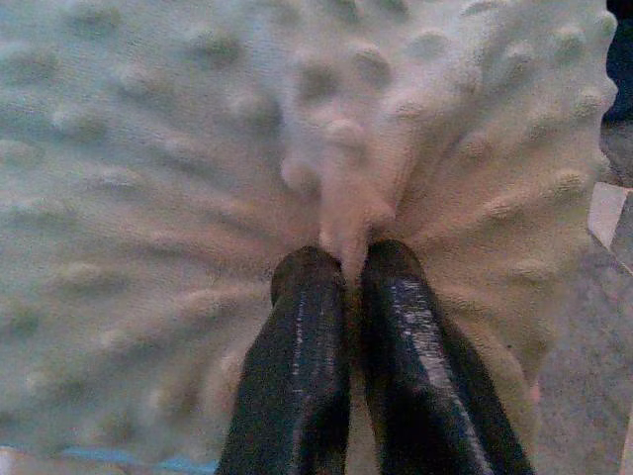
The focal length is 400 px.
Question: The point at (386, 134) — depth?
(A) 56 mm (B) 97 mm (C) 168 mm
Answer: B

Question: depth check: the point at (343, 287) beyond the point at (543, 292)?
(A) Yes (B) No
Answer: B

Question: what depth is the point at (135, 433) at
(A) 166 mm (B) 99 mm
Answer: B

